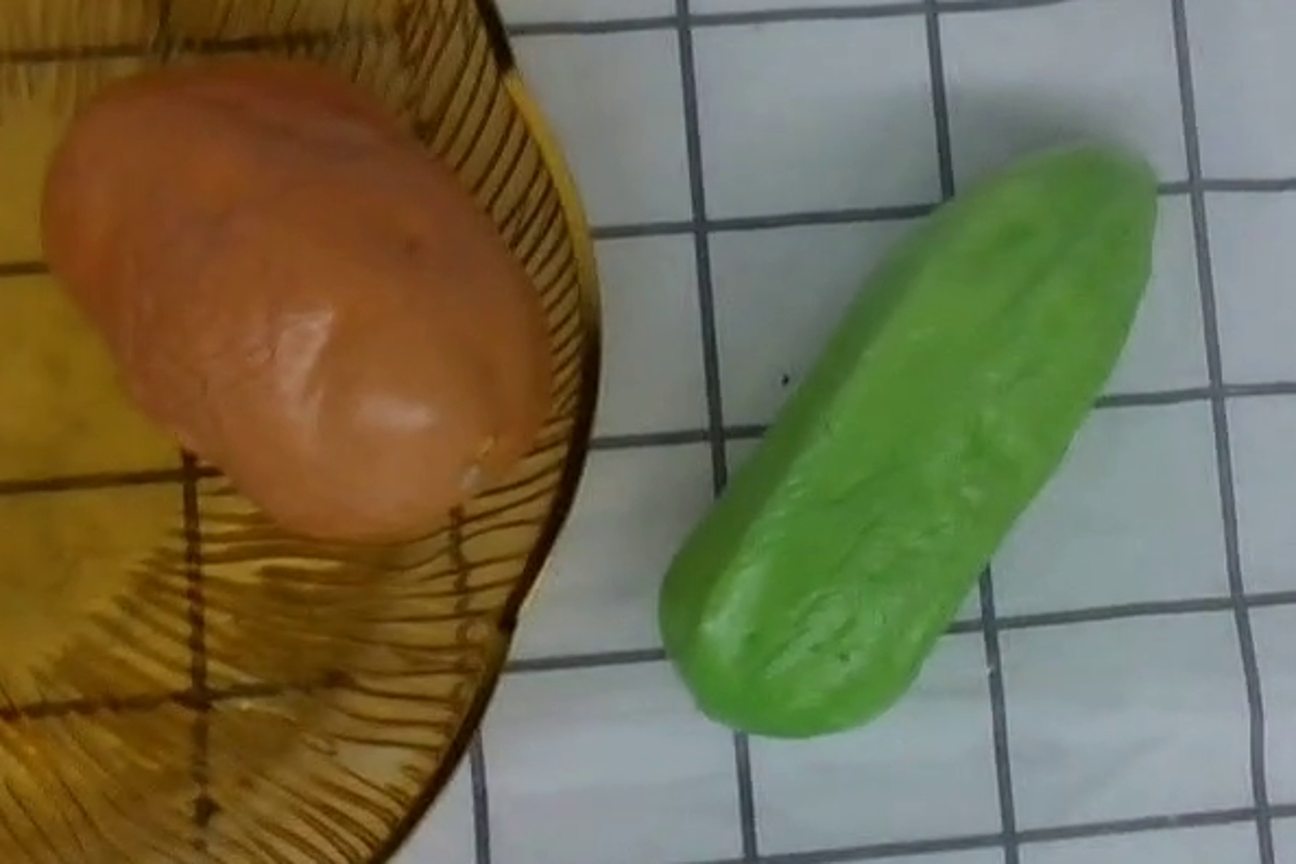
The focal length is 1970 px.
- Planning a pinch grasp: is the pointed cucumber narrower than the 2 cm finger gap? Answer yes or no.
- no
- Let me know the length of the pointed cucumber.
- 12.3 cm
- Work out how far the pointed cucumber is from the camera's viewpoint.
- 32.5 cm
